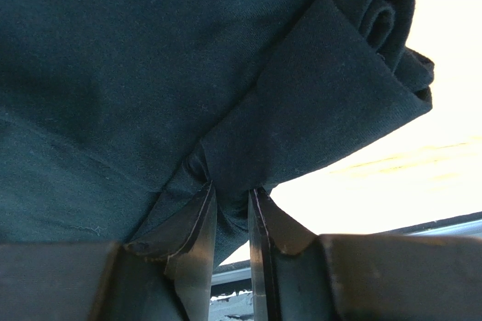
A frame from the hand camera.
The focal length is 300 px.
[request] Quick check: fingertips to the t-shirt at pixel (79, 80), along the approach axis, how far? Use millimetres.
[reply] Estimated 16 mm.
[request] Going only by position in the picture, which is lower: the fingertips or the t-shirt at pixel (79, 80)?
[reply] The fingertips are lower in the picture.
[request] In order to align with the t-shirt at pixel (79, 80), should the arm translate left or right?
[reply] Pretty sure it's left.
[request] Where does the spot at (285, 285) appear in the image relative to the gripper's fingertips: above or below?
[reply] In the image, the spot at (285, 285) is below the gripper's fingertips.
